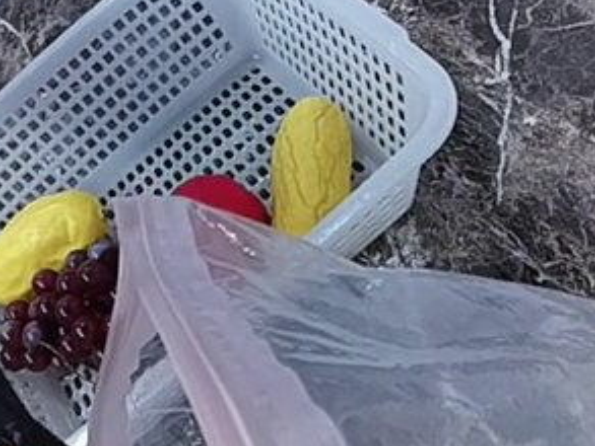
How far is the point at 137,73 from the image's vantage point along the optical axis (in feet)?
1.612

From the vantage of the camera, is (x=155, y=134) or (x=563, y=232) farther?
(x=155, y=134)

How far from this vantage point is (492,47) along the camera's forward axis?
46.0 cm

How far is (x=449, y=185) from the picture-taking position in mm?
426

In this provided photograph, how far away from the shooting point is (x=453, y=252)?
15.97 inches

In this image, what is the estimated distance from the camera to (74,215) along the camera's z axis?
1.491 ft

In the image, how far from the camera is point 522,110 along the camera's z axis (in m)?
0.431

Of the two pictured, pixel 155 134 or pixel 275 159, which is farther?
pixel 155 134

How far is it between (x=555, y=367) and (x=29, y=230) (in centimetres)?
34.5

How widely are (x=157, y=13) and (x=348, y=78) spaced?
153 millimetres

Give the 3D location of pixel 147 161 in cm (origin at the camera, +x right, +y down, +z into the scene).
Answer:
(-11.3, -4.7, 51.7)

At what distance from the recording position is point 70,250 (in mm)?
450

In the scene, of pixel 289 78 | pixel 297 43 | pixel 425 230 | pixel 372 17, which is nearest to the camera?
pixel 372 17

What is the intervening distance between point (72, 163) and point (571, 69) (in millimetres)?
364

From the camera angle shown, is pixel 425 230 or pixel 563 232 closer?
pixel 563 232

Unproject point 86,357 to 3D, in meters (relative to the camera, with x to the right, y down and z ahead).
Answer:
(-0.130, 0.083, 0.410)

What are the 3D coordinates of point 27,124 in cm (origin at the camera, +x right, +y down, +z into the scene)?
(-19.3, -7.1, 47.0)

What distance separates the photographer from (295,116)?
0.427 meters

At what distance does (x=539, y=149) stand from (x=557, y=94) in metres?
0.044

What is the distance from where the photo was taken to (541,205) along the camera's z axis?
39.9 centimetres

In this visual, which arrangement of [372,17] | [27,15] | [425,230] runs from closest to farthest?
[372,17] → [425,230] → [27,15]

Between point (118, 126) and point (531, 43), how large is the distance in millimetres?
303

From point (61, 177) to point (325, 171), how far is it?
0.217m
